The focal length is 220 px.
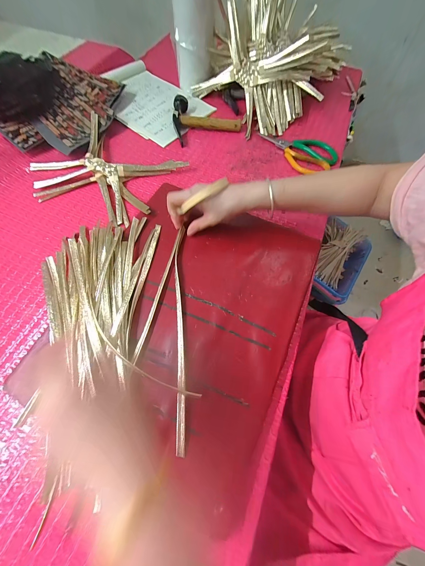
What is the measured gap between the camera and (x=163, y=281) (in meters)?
0.331

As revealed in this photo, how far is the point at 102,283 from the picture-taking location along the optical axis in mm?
310

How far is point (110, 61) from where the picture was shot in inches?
25.39

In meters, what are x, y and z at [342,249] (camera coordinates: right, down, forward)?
(0.580, -0.148, 0.980)

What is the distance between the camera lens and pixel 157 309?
315 millimetres

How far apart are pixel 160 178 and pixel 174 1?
36.7 cm

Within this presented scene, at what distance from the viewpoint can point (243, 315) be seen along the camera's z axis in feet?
1.031

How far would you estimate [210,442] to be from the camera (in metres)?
0.252

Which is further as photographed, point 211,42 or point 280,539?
point 211,42

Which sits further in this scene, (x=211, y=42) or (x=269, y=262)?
(x=211, y=42)

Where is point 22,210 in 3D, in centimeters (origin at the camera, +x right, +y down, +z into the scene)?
(-35.8, -13.7, 41.3)

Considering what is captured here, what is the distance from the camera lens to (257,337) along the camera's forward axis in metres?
0.301

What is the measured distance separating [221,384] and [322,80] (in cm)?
70.8

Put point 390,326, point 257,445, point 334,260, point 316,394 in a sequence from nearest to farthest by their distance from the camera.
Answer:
point 390,326, point 257,445, point 316,394, point 334,260

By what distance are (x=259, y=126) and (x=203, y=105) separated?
0.534 ft

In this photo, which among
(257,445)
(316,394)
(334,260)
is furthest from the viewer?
(334,260)

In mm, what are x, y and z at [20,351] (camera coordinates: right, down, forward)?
(-270, 96, 309)

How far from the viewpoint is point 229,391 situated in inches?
10.82

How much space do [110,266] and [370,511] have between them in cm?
46.8

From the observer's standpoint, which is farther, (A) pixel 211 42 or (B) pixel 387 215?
(A) pixel 211 42

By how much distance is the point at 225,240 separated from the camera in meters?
0.365

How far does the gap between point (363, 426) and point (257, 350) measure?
13.3 centimetres

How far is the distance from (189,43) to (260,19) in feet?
0.553
